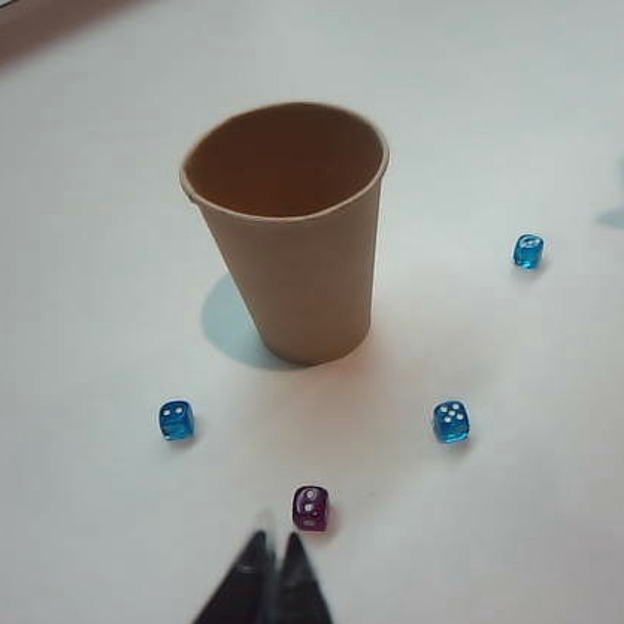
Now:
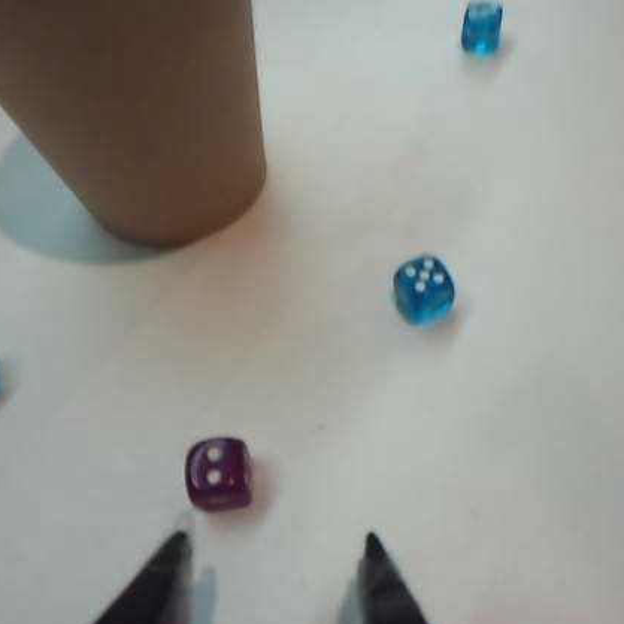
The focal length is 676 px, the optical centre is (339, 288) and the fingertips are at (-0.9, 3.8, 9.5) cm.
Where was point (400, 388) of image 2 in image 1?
[426, 480]
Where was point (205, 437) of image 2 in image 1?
[307, 484]
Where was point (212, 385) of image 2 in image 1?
[315, 455]
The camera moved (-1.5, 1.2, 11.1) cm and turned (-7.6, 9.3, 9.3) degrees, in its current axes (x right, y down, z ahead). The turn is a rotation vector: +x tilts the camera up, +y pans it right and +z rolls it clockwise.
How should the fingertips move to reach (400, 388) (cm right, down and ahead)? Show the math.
Same point in image 1: (426, 480)
Lens distortion: small
Corrected for the turn = (426, 480) rotated by (7.6, -9.3, -9.3) degrees = (337, 378)
Shift in x = 337 − 400 = -63 px
Pixels from centre = 337 − 339 = -2 px
Depth = (focal length × move right − pixels from centre × move ahead) ÷ shift = (676 × (-1.5) − (-2) × 11.1) ÷ (-63) = (-1014 − (-22.2)) ÷ (-63) = -991.8 ÷ (-63) = 15.7 cm
Right of the camera = (x − centre x) × depth ÷ focal length = (400 − 339) × 15.7 ÷ 676 = 1.4 cm
Down from the camera = (y − centre y) × depth ÷ focal length = (388 − 288) × 15.7 ÷ 676 = 2.3 cm
From the fingertips = (right, down, depth) − fingertips = (1.4, 2.3, 15.7) − (-0.9, 3.8, 9.5) = (2.3, -1.5, 6.2) cm
Is that point where the fingertips would close? no
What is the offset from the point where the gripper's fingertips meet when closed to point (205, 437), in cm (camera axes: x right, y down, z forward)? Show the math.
Same point in image 1: (307, 484)
Lens distortion: small
Corrected for the turn = (307, 484) rotated by (7.6, -9.3, -9.3) degrees = (223, 404)
Shift in y = 404 − 437 = -33 px
Pixels from centre = 404 − 288 = 116 px
Depth = (focal length × move down − pixels from centre × move ahead) ÷ shift = (676 × 1.2 − 116 × 11.1) ÷ (-33) = (811.2 − 1287.6) ÷ (-33) = -476.4 ÷ (-33) = 14.4 cm
Right of the camera = (x − centre x) × depth ÷ focal length = (205 − 339) × 14.4 ÷ 676 = -2.9 cm
Down from the camera = (y − centre y) × depth ÷ focal length = (437 − 288) × 14.4 ÷ 676 = 3.2 cm
From the fingertips = (right, down, depth) − fingertips = (-2.9, 3.2, 14.4) − (-0.9, 3.8, 9.5) = (-2.0, -0.6, 4.9) cm
Is that point where the fingertips would close? no
